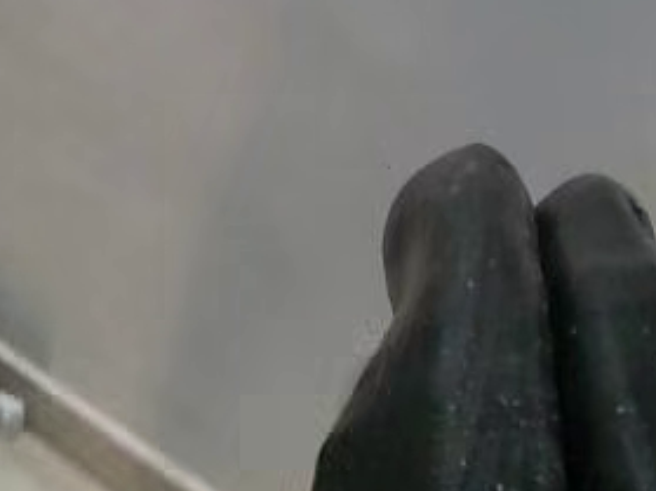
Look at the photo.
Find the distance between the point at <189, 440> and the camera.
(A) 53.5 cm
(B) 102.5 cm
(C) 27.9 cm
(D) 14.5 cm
(B) 102.5 cm
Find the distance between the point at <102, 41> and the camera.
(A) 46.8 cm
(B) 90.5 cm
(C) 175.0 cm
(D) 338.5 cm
(B) 90.5 cm
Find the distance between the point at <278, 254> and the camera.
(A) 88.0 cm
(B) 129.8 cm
(A) 88.0 cm
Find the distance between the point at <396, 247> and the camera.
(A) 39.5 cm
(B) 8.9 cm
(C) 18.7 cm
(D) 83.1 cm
(B) 8.9 cm
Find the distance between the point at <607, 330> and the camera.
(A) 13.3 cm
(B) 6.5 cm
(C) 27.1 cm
(B) 6.5 cm
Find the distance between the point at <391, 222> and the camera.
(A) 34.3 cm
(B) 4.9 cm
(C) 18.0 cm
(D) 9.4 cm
(D) 9.4 cm
